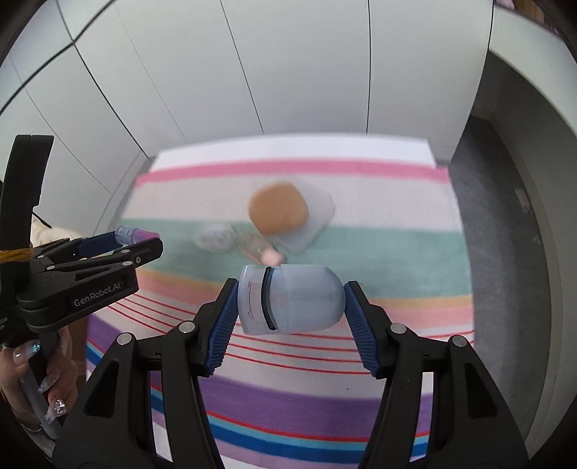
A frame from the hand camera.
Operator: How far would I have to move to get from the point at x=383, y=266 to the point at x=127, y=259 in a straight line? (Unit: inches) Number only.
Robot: 9.6
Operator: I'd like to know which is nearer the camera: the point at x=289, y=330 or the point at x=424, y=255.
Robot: point at x=289, y=330
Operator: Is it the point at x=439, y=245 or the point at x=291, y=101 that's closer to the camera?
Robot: point at x=439, y=245
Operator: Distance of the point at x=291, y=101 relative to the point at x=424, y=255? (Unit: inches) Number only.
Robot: 31.1
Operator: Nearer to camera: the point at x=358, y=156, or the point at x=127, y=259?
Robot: point at x=127, y=259
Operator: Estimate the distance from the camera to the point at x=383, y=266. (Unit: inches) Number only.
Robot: 9.0
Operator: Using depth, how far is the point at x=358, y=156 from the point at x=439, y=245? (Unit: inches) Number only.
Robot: 6.9
